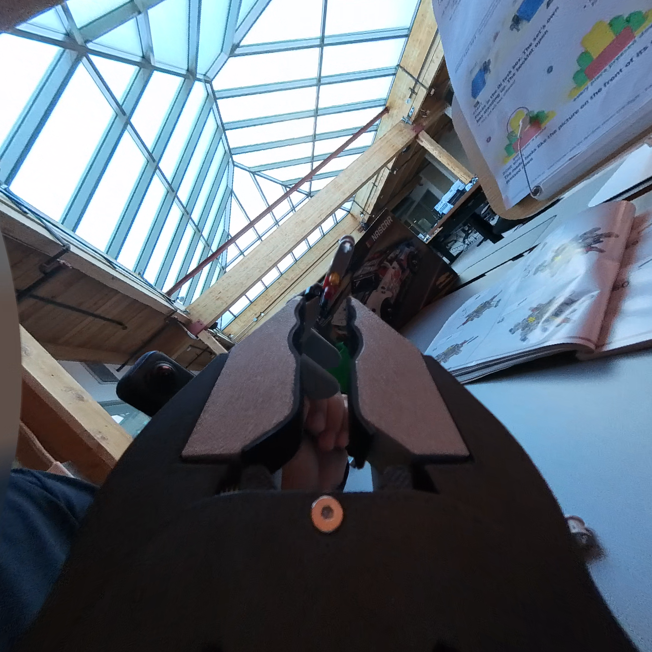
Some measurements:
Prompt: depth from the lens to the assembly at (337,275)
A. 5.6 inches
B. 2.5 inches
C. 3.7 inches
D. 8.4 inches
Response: A. 5.6 inches

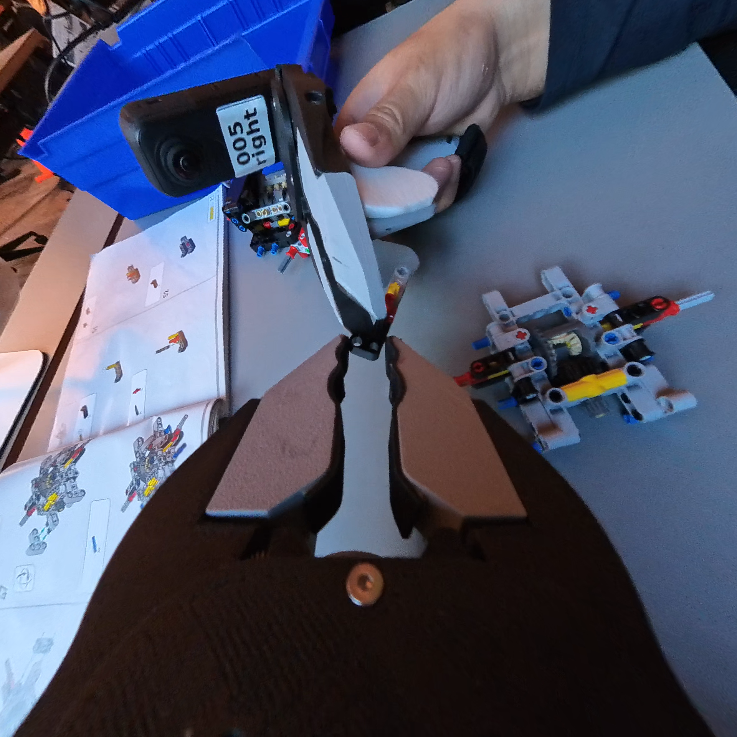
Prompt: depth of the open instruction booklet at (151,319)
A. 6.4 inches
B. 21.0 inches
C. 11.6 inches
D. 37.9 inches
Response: C. 11.6 inches

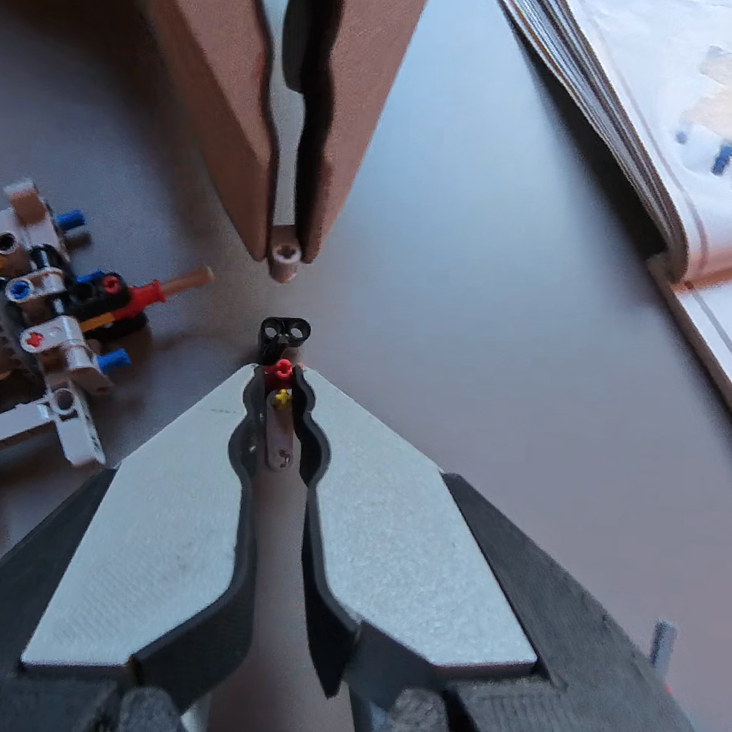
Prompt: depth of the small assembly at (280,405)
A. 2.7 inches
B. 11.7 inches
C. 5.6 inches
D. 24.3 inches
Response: C. 5.6 inches

